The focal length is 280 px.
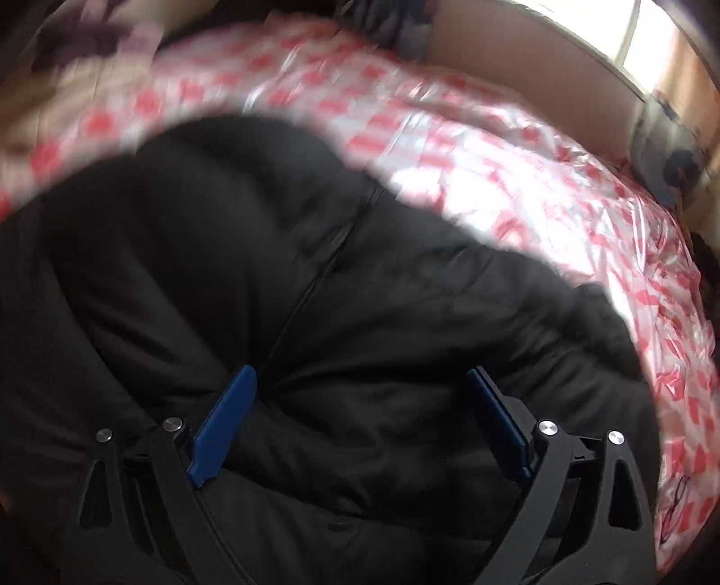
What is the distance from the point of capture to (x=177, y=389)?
0.100 meters

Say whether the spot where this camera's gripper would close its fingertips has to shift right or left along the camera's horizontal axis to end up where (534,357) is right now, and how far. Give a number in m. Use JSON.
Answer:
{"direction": "right", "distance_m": 0.082}

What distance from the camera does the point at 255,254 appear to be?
12.1 centimetres

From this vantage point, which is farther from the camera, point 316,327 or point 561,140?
point 561,140

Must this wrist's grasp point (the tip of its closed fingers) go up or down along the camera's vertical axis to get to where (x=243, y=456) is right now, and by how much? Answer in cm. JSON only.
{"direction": "down", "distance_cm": 3.1}

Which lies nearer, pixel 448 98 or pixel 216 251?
pixel 216 251

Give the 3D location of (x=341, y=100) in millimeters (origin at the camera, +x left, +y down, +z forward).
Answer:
(38, -411, 483)

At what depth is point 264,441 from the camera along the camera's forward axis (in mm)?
99

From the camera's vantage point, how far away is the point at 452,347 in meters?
0.110

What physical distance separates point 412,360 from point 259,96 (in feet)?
1.993

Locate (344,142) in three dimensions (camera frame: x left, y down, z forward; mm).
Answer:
(23, -245, 400)

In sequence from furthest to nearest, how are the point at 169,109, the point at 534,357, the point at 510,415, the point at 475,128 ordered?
1. the point at 475,128
2. the point at 169,109
3. the point at 534,357
4. the point at 510,415

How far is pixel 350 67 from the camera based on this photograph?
537mm

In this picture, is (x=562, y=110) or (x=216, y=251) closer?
(x=216, y=251)

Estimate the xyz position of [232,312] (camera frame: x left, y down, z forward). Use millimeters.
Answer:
(57, 8, 116)

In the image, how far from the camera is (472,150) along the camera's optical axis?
1.393ft

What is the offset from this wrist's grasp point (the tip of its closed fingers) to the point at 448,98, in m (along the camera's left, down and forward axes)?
(-0.208, -0.496, 0.380)

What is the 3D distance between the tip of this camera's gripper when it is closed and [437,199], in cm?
27.6

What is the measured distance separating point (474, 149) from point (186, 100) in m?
0.591

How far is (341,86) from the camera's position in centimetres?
51.0

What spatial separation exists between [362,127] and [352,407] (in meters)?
0.476

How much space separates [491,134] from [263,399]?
62.0 centimetres

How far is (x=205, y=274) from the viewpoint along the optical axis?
11.5 cm

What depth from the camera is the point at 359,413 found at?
10.3 cm

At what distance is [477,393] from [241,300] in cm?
10.8

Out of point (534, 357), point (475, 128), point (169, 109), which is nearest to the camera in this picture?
point (534, 357)

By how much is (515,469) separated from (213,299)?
13.5 centimetres
